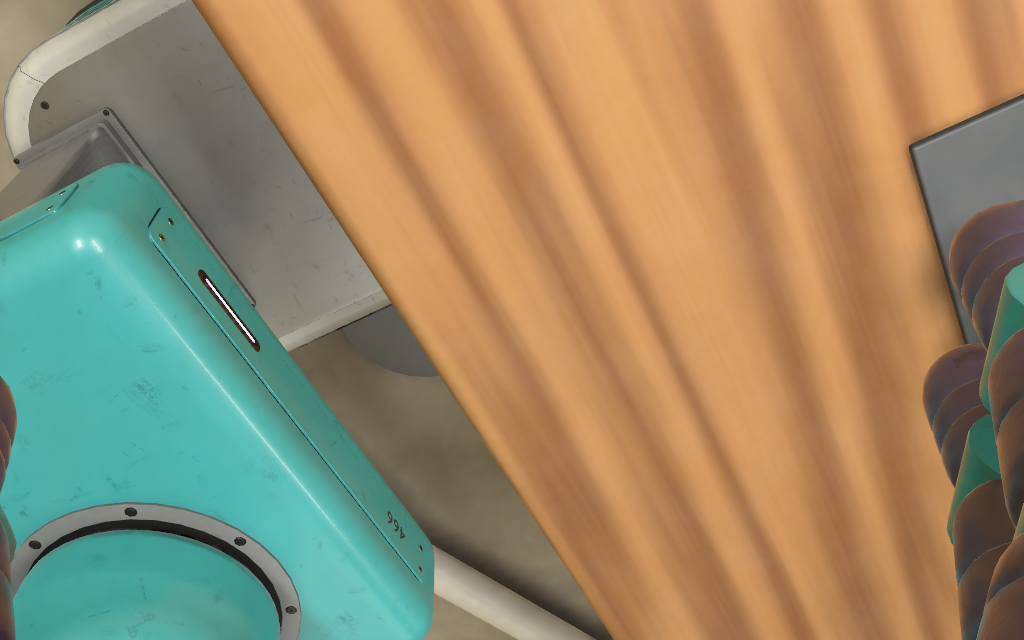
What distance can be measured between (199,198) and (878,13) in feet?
2.62

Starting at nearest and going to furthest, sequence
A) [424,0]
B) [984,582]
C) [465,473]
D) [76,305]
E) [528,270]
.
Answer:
[984,582], [76,305], [424,0], [528,270], [465,473]

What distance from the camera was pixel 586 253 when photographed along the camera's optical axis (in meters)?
0.52

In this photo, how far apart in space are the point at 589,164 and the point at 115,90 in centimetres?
69.4

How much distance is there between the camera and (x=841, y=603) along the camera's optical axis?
680mm

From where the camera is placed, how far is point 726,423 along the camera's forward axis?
0.59 meters

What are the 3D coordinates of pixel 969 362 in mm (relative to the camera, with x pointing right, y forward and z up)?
(56, 118, -5)

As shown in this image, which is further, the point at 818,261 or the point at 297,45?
the point at 818,261

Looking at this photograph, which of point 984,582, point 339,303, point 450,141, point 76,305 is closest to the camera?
point 984,582

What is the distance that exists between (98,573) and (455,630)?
4.772 ft

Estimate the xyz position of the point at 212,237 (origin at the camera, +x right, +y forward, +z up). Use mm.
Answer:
(-339, 1094, 93)

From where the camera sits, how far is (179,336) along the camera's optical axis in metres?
0.42

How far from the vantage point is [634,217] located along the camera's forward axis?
0.51m

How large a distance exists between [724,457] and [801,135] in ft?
0.69

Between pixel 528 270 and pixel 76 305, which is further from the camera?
pixel 528 270

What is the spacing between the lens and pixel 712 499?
24.48 inches

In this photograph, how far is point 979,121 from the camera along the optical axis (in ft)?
1.61

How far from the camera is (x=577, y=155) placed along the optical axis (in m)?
0.49

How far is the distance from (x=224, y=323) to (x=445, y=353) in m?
0.14

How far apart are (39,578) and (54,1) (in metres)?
0.96

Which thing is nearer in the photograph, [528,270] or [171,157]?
[528,270]

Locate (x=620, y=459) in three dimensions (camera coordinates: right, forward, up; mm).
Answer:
(67, 600, -86)

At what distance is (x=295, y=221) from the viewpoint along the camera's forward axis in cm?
108.9
